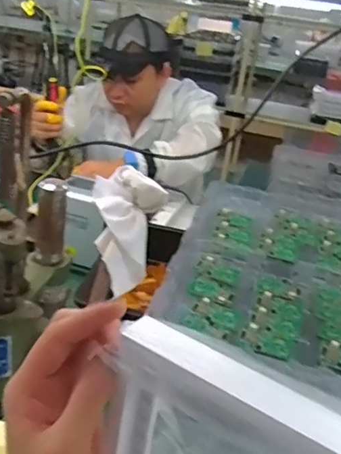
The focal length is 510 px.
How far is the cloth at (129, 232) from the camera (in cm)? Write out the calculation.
Edges: (148, 178), (113, 298)
Physical size ≈ 12.6 cm
Size in pixels = √((148 - 113)² + (298 - 178)²) = 125 px
Depth = focal length × physical size / size in pixels = 510 × 12.6 / 125 = 51.4 cm
